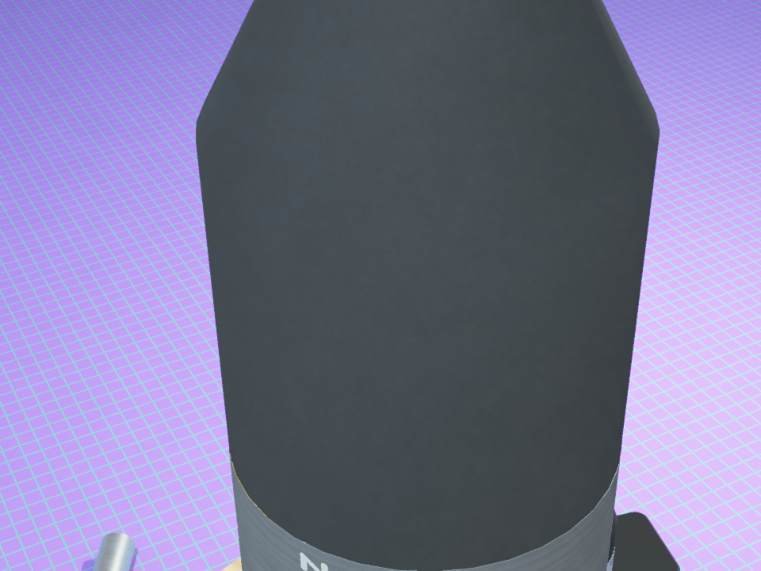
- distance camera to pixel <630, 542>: 1015 mm.
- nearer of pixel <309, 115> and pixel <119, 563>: Pixel <309, 115>.
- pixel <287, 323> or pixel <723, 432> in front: Pixel <287, 323>.
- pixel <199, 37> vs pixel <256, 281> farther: Pixel <199, 37>.
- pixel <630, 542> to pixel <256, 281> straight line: 838 mm.
